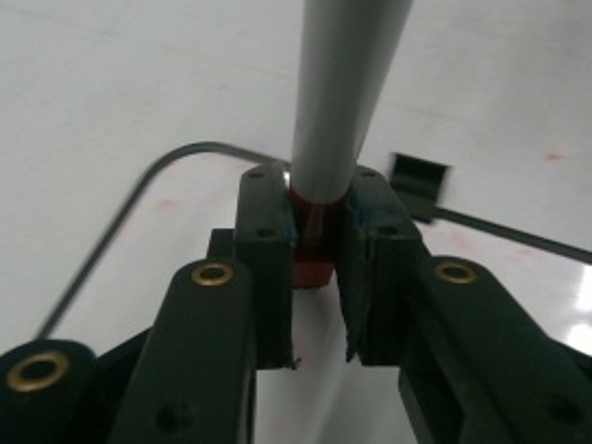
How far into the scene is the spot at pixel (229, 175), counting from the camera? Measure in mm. about 140mm
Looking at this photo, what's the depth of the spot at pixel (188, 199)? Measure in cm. about 13.6cm
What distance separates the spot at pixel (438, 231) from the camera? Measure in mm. about 126mm
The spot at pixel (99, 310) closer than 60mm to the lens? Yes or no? no
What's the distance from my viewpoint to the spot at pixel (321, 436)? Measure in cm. about 10.1cm
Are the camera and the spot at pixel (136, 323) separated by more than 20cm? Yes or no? no
